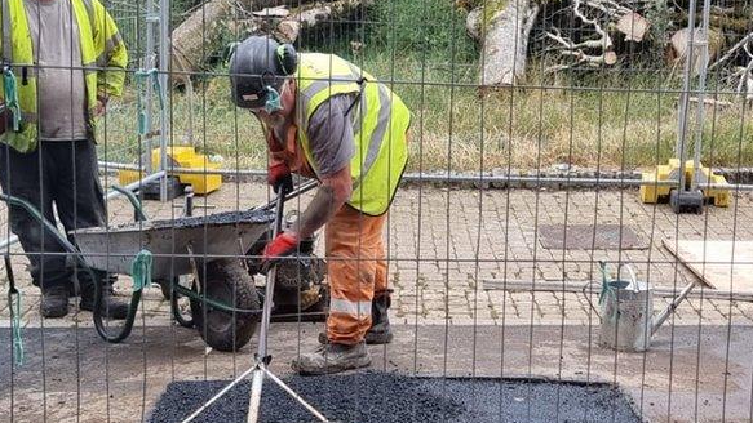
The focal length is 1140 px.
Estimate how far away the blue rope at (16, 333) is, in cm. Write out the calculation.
Edges: (14, 291), (19, 367)
Actual size ≈ 32.0 cm
Size in pixels = √((19 - 14)² + (367 - 291)²) = 76 px
Depth = focal length · actual size / size in pixels = 1140 · 32.0 / 76 = 480.0 cm
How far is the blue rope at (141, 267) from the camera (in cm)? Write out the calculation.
Edges: (142, 249), (140, 291)
Actual size ≈ 17.8 cm
Size in pixels = √((142 - 140)² + (291 - 249)²) = 42 px
Depth = focal length · actual size / size in pixels = 1140 · 17.8 / 42 = 483.1 cm
